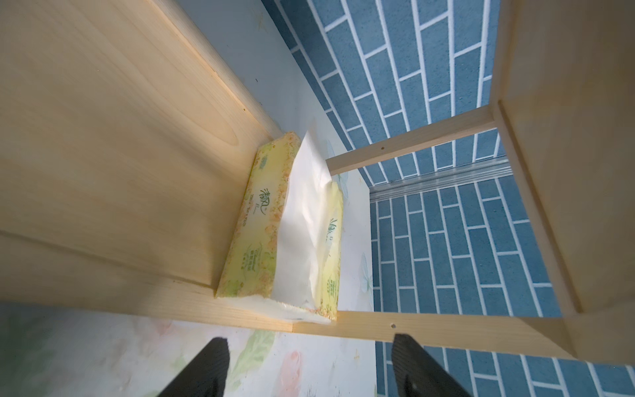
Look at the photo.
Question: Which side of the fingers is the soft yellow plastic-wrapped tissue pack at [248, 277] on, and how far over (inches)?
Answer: Left 1.5 inches.

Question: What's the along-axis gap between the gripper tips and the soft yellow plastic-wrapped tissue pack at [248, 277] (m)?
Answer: 0.042 meters.

